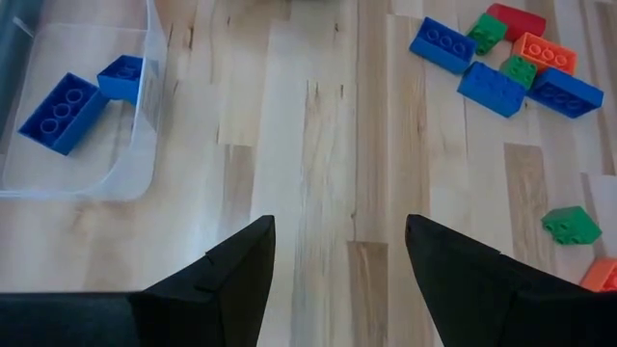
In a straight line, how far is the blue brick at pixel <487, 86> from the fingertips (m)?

0.304m

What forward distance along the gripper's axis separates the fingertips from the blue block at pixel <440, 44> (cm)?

26.8cm

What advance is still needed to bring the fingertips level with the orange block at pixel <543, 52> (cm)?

27.7cm

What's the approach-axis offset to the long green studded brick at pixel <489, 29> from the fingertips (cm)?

27.4cm

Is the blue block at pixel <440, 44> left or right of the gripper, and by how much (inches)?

Right: 5.0in

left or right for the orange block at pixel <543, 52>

Right

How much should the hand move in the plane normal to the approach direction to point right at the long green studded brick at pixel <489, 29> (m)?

Right: 0.182m / up: 0.091m

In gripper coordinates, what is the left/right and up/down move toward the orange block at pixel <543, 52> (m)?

Right: 0.249m / up: 0.068m

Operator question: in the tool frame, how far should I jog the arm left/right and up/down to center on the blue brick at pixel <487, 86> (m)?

Right: 0.175m / up: 0.033m

